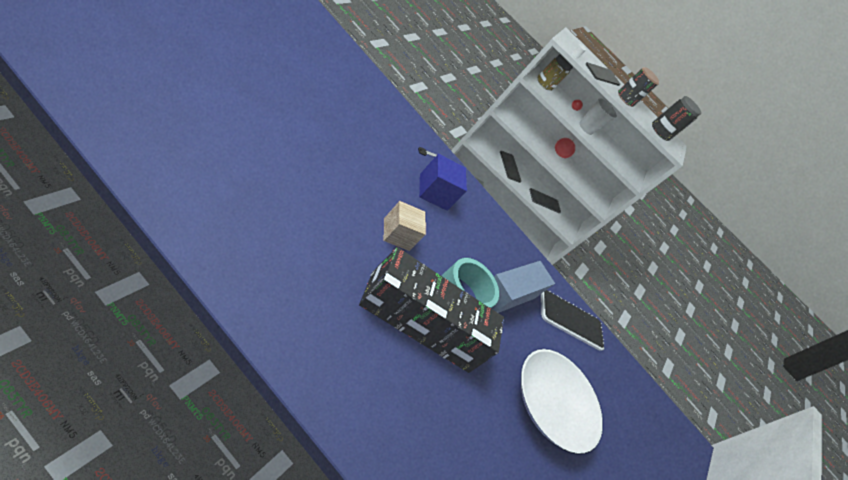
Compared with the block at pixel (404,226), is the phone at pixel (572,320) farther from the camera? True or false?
true

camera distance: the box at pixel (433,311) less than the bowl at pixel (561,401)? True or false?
true

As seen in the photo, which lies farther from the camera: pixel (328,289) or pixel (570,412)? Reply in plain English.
As for pixel (328,289) and pixel (570,412), the farther away is pixel (570,412).

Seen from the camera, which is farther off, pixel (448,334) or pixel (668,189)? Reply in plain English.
Checking pixel (448,334) against pixel (668,189), the farther from the camera turns out to be pixel (668,189).

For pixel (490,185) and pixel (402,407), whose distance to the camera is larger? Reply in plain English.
Measured from the camera, the farther of pixel (490,185) and pixel (402,407) is pixel (490,185).

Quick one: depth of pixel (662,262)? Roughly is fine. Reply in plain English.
The estimated depth of pixel (662,262) from the camera is 2949mm.

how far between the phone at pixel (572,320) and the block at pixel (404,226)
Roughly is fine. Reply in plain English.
The direct distance between the phone at pixel (572,320) and the block at pixel (404,226) works out to 403mm.

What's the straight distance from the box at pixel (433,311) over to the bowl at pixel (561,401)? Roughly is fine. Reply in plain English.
A string stretched from the box at pixel (433,311) to the bowl at pixel (561,401) would measure 313mm.

